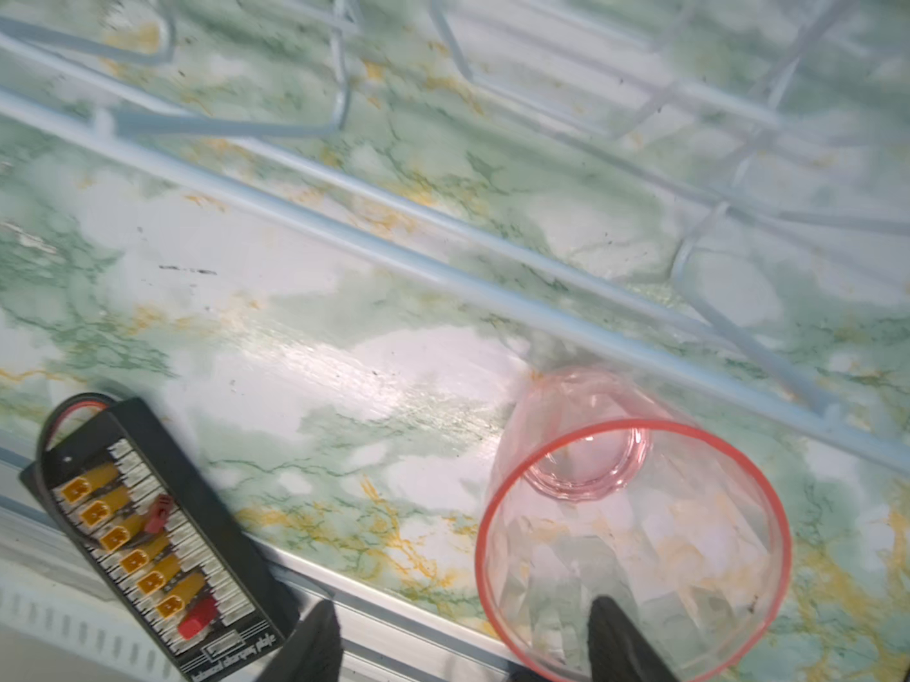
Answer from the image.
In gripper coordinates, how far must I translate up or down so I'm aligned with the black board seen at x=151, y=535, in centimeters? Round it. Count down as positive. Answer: 7
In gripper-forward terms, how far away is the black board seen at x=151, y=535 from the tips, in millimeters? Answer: 97
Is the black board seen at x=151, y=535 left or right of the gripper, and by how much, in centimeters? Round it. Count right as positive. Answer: -15
